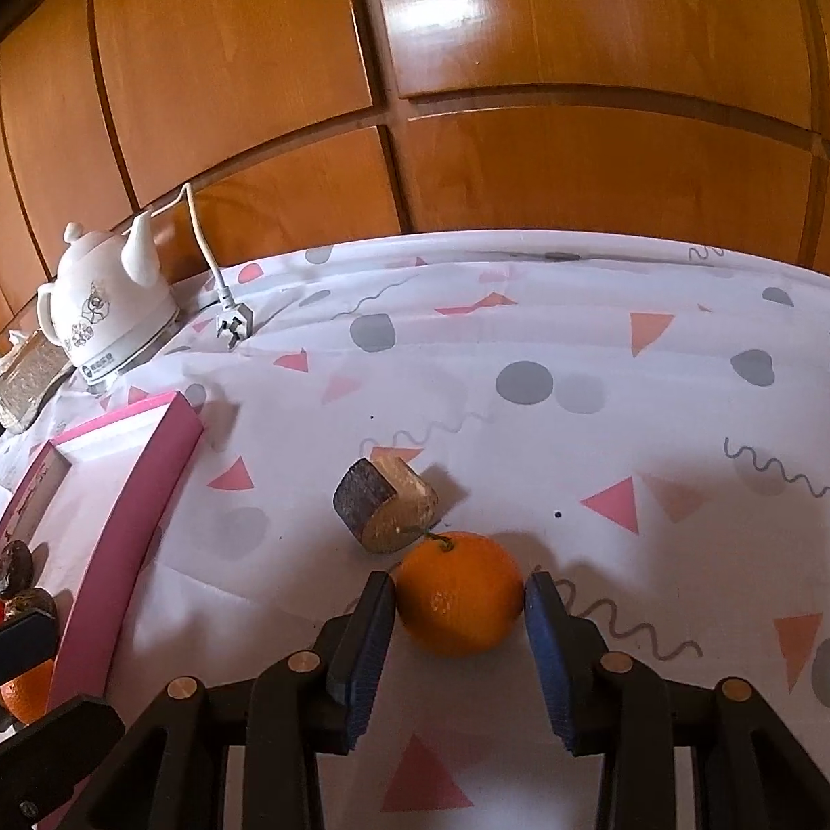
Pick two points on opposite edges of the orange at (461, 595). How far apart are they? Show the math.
Actual size ≈ 3.8 cm
Opposite edges: (446, 532), (475, 654)
Size in the image = sqrt((475 - 446)^2 + (654 - 532)^2) = 125 px
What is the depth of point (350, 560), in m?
0.158
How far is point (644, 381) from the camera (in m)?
0.206
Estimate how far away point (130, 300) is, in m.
0.308
